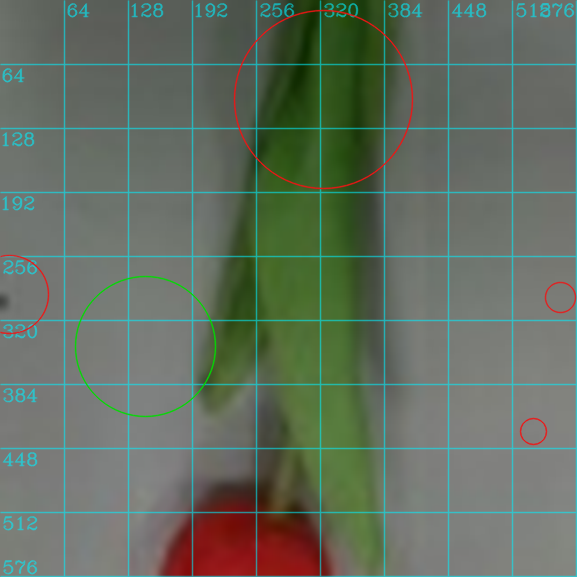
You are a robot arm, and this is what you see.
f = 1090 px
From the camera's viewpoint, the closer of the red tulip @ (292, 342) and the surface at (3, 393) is the red tulip @ (292, 342).
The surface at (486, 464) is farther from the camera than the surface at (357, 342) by 3 cm.
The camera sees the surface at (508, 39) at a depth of 17 cm.
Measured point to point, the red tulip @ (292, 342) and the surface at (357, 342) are 1 cm apart.
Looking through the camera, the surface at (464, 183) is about 18 cm away.
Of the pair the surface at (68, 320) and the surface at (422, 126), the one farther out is the surface at (68, 320).
